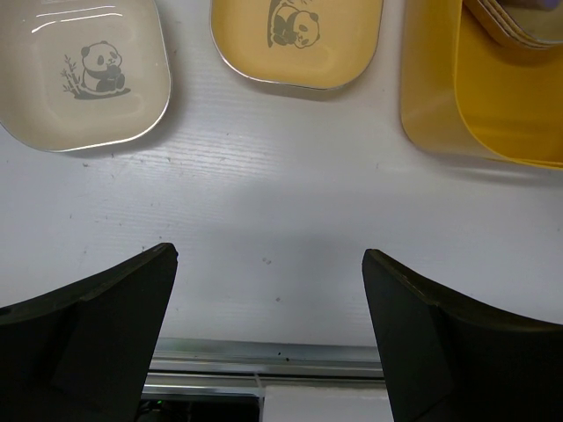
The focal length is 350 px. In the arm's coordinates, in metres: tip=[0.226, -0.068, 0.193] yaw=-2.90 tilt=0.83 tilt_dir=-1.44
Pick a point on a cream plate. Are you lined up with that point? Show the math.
Cream plate: pixel (84, 74)
Where the gripper would land if lowered vertically: (254, 220)
Error right in the picture ≈ -0.151 m
Error up in the picture ≈ 0.131 m
Picture right, in the arm's axes = (cos(yaw), sin(yaw)) = (cos(-2.90), sin(-2.90)) = (-0.971, -0.239)
Picture up, in the arm's axes = (-sin(yaw), cos(yaw)) = (0.239, -0.971)
Move = error right * picture right + error up * picture up = -0.151 * (-0.971, -0.239) + 0.131 * (0.239, -0.971) = (0.178, -0.091) m
Goal = tip + move = (0.226, -0.068) + (0.178, -0.091) = (0.404, -0.159) m
Length of the move = sqrt(0.178^2 + (-0.091)^2) = 0.200 m
Lined up (within 0.02 m)? 0.200 >= 0.02, so no
